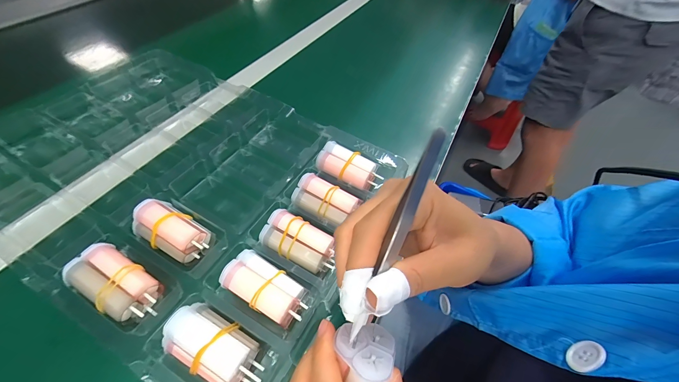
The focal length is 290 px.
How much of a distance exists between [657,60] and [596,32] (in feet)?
0.50

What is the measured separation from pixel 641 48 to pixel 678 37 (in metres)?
0.07

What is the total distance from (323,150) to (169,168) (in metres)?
0.17

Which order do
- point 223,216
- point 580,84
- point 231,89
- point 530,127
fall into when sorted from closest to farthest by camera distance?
point 223,216, point 231,89, point 580,84, point 530,127

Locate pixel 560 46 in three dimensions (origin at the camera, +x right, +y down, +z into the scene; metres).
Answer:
(0.609, -0.398, 0.804)

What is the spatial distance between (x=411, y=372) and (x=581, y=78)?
2.928 feet

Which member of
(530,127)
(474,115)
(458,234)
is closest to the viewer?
(458,234)

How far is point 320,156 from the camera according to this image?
0.32 meters

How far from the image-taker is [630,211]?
8.86 inches

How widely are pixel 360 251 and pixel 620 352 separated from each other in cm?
14.6

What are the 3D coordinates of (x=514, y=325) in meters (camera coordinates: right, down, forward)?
(0.127, 0.098, 0.212)

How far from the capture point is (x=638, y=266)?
179 millimetres

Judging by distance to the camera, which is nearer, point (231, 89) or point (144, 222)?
point (144, 222)

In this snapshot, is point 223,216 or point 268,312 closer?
point 268,312

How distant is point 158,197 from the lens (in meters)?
0.27

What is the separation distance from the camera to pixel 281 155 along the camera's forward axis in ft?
1.15

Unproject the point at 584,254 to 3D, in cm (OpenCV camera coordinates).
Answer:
(19.7, 5.1, 23.5)

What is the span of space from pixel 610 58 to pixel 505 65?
0.52 meters

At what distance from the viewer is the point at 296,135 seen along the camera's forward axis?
14.55 inches

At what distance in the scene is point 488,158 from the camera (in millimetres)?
1545

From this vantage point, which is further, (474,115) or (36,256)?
(474,115)

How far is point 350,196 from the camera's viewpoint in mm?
284

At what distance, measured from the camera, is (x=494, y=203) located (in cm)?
65.6
